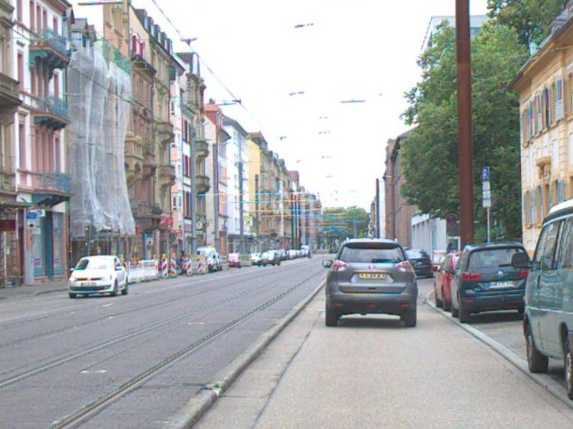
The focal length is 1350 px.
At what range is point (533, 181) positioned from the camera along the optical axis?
175ft

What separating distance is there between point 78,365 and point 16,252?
49.6 metres

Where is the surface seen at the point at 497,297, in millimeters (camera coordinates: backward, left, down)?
(-27658, -4361, 1639)

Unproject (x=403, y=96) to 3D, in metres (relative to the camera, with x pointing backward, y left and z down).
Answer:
(-66.05, -5.72, -5.47)

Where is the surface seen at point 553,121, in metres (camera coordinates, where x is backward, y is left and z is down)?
(-46.28, -9.21, -3.08)

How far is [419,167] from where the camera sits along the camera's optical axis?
6138 cm

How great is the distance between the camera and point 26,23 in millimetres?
69099

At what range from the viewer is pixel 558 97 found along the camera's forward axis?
145 ft

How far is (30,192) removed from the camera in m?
68.9

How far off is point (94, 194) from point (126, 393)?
6588 centimetres

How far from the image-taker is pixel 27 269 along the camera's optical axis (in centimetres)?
6542

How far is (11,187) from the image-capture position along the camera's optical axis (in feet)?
214

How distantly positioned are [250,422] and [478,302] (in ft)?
53.0

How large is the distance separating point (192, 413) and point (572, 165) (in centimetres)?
3283

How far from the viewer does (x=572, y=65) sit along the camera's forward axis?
42.8 m

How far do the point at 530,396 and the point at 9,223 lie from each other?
50.5m

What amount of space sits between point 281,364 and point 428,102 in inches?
1890

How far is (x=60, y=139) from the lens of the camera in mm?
76705
